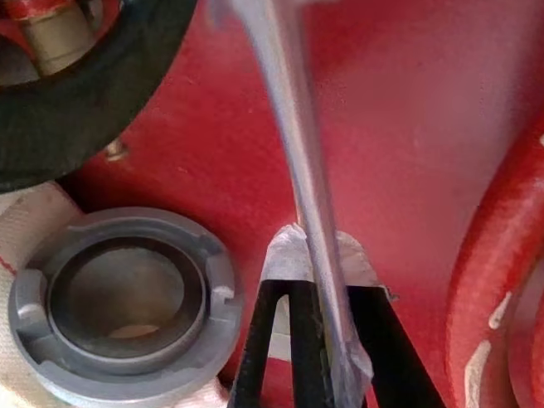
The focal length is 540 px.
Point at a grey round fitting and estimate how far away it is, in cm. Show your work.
Location: (124, 295)
Edges: (18, 345), (235, 275)
Apparent size = sqrt((235 - 18)^2 + (345 - 275)^2) = 228 px
Actual size: about 10.2 cm
Depth = focal length * actual size / apparent size = 540 * 10.2 / 228 = 24.2 cm
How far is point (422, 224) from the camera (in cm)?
22.5
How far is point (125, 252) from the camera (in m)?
0.267
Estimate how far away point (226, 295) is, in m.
0.257
